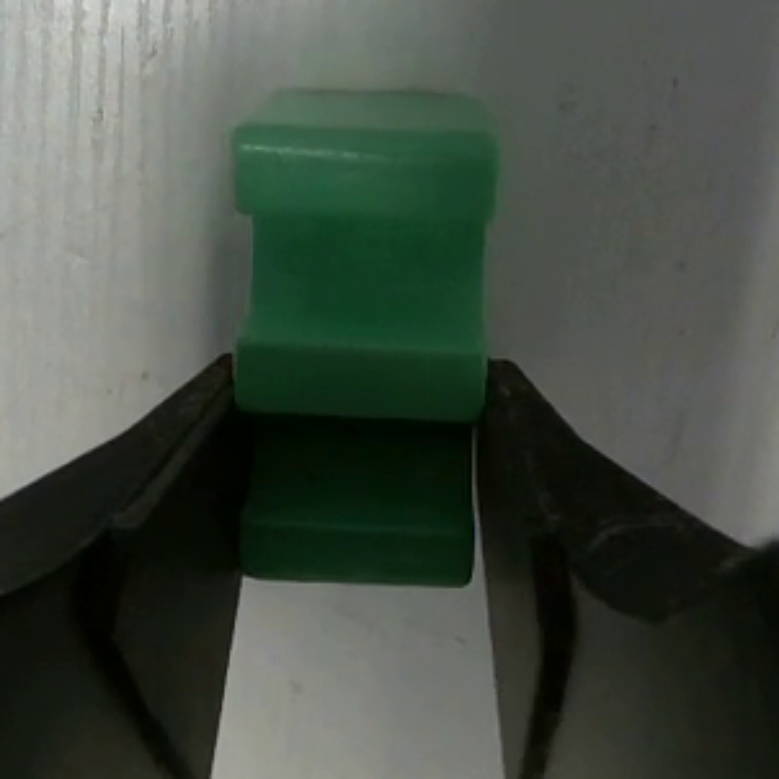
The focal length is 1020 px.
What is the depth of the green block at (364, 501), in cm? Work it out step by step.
Physical size ≈ 2.8 cm
Edges: (247, 497), (471, 506)
Size in pixels = √((471 − 247)² + (506 − 497)²) = 224 px
Distance = focal length × physical size / size in pixels = 1020 × 2.8 / 224 = 12.8 cm
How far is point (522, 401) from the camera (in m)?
0.12
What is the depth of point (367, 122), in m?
0.11
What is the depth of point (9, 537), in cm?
8.2
